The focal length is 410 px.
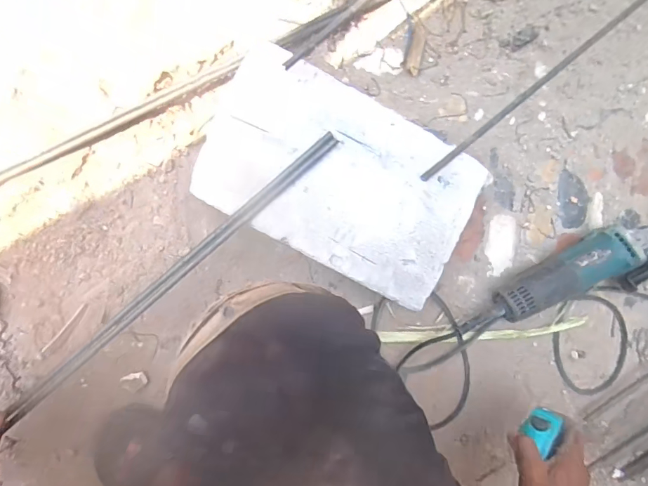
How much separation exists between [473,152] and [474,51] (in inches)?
5.93

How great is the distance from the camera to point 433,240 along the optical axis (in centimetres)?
49.9

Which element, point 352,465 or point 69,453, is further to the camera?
point 69,453

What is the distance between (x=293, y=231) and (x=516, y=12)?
48.1 cm

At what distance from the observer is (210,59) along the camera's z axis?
1.759ft

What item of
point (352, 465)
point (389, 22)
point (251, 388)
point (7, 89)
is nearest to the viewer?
point (251, 388)

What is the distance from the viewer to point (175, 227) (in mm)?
559

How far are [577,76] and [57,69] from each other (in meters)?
0.71

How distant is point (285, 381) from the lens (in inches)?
7.85

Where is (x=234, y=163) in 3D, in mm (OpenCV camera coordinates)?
(-103, -92, 476)

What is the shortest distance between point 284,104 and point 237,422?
0.37 meters

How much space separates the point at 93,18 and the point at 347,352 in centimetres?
51.2

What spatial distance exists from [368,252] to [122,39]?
39.2cm

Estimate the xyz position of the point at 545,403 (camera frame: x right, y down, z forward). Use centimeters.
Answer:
(33.1, 24.0, 61.8)

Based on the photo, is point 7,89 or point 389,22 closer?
point 7,89

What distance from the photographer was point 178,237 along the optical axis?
0.56 metres

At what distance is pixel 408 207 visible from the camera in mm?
495

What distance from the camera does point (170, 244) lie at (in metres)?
0.56

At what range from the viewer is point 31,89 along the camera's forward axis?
19.13 inches

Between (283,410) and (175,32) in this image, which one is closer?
(283,410)

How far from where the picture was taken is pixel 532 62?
62.1 centimetres

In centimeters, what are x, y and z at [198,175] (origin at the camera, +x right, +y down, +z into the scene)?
(-14.7, -7.8, 48.1)

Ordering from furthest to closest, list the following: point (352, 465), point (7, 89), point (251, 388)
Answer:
point (7, 89)
point (352, 465)
point (251, 388)
